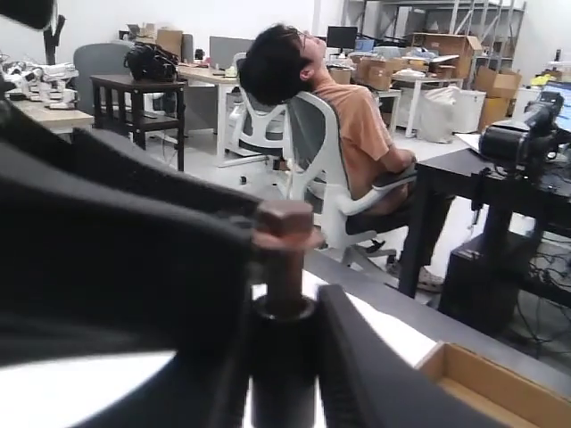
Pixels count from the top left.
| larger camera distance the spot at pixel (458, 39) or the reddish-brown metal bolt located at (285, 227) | spot at pixel (458, 39) |
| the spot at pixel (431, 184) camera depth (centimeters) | 138.0 |
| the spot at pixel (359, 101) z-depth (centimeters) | 149.3 |
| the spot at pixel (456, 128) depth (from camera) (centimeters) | 471.5 |
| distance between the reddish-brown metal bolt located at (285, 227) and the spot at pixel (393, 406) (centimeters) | 5.2 |
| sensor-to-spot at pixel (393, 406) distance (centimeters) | 6.5 |
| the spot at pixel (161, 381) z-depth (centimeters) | 7.2 |
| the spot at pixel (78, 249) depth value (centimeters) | 8.1 |
